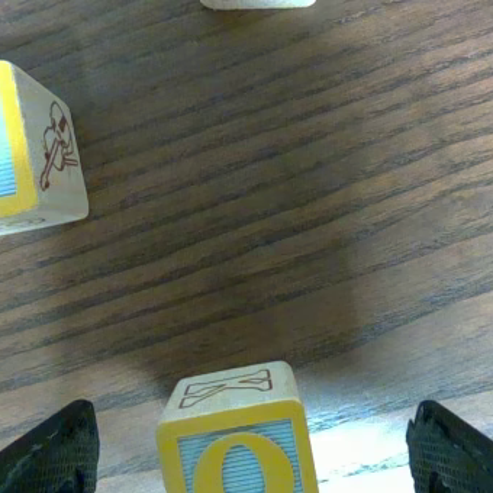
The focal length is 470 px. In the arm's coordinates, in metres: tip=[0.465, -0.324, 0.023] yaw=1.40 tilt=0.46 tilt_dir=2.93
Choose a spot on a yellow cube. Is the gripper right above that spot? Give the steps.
Yellow cube: pixel (232, 432)
Going straight down, the gripper lands at: (245, 428)
Error right in the picture ≈ -0.002 m
Error up in the picture ≈ 0.001 m
Picture right, in the arm's axes = (cos(yaw), sin(yaw)) = (cos(1.40), sin(1.40)) = (0.170, 0.985)
Picture up, in the arm's axes = (-sin(yaw), cos(yaw)) = (-0.985, 0.170)
Move = error right × picture right + error up × picture up = -0.002 × (0.170, 0.985) + 0.001 × (-0.985, 0.170) = (-0.001, -0.002) m
Goal = tip + move = (0.465, -0.324) + (-0.001, -0.002) = (0.464, -0.326) m
Distance to move = √((-0.001)² + (-0.002)²) = 0.002 m
Lined up (within 0.02 m)? 0.002 < 0.02, so yes
